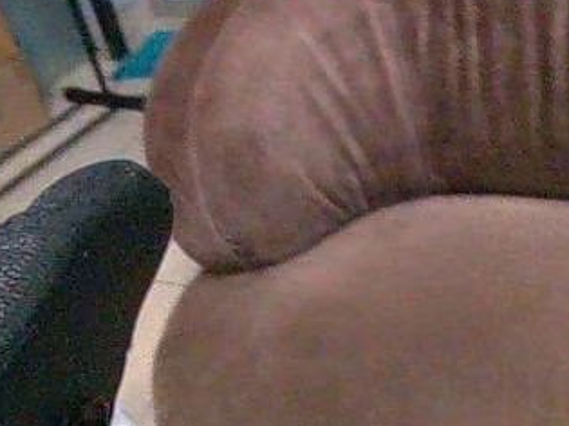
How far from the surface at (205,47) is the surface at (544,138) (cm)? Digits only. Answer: 39
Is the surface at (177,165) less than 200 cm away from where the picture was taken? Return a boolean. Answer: True
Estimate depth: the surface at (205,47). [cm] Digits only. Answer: 79
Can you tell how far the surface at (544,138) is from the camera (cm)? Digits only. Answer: 80
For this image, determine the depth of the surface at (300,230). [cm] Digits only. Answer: 86
